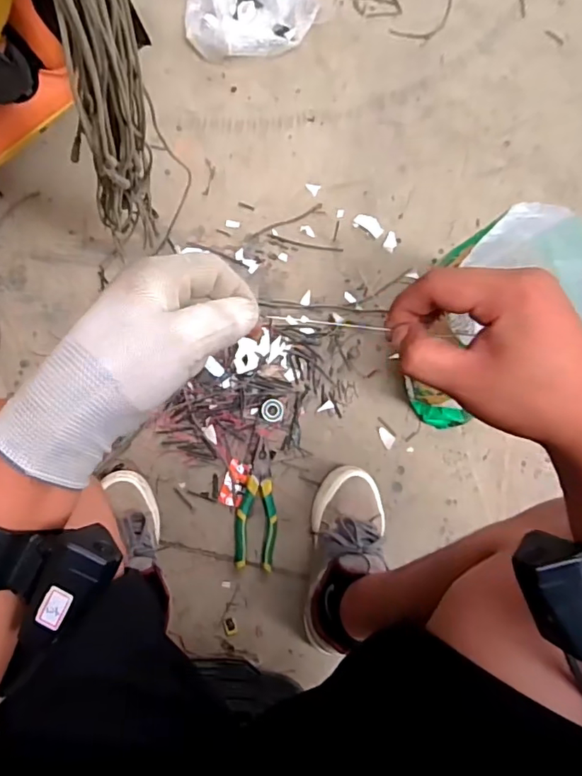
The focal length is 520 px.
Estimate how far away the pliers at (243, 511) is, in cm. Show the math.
Edges: (261, 443), (261, 569)
Physical size parallel to the image plane: about 19.4 cm
Size in pixels = 569 - 443 = 126 px
Distance from the camera = focal length * physical size / size in pixels = 520 * 19.4 / 126 = 80.1 cm
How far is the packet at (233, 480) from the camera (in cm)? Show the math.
Edges: (241, 462), (225, 505)
Physical size parallel to the image plane: about 7.2 cm
Size in pixels = sqrt((241 - 225)^2 + (505 - 462)^2) = 46 px
Distance from the camera = focal length * physical size / size in pixels = 520 * 7.2 / 46 = 81.4 cm
